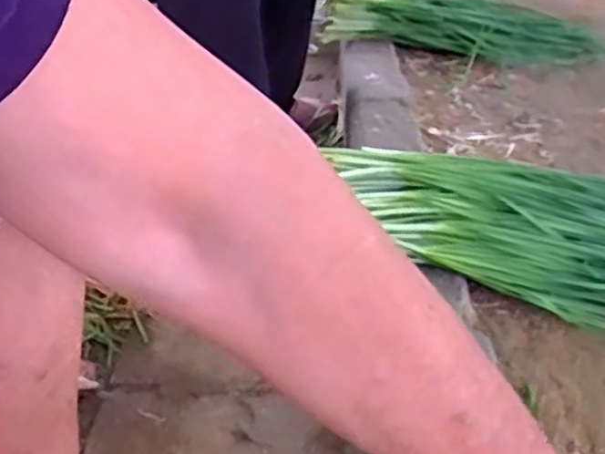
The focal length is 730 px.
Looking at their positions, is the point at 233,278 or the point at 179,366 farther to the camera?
the point at 179,366

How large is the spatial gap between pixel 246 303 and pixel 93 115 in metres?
0.075

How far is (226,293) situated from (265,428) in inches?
18.96

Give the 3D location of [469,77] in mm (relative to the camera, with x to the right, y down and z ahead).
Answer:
(255, -229, 1106)

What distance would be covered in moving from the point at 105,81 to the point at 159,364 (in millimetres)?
611

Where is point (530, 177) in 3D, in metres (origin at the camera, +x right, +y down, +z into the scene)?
(0.209, -0.045, 0.665)

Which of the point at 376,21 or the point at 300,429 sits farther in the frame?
the point at 376,21

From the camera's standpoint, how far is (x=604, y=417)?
0.530m

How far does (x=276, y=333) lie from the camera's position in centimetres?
22.1

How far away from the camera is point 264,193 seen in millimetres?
200

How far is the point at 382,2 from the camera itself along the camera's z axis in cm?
116.7

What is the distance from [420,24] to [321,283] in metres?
1.017

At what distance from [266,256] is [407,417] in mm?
73

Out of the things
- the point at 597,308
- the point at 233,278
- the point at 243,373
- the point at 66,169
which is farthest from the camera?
the point at 243,373

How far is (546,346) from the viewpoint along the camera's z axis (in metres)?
0.598

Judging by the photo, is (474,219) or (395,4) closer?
(474,219)

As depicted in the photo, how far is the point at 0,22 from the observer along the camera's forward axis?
0.505ft

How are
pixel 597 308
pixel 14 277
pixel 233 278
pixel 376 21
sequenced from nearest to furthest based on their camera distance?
pixel 233 278 < pixel 14 277 < pixel 597 308 < pixel 376 21

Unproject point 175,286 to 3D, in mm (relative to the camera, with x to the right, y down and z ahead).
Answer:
(-38, 18, 215)

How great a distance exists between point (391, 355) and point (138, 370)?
55.9cm

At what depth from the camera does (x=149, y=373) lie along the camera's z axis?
73.4 centimetres

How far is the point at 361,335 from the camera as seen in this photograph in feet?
0.728

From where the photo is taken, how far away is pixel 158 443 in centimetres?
65.2
